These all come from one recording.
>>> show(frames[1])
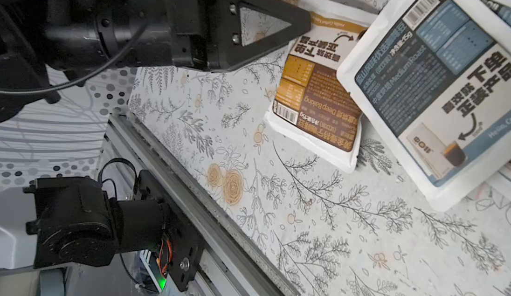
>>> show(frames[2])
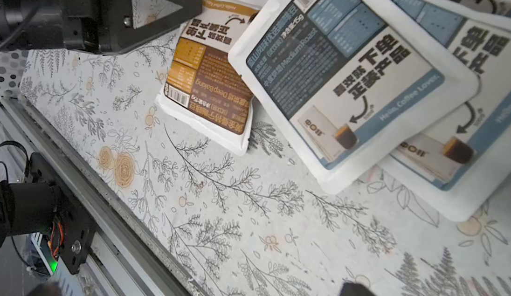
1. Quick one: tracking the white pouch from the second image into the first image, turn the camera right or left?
right
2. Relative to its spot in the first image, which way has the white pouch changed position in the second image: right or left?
left
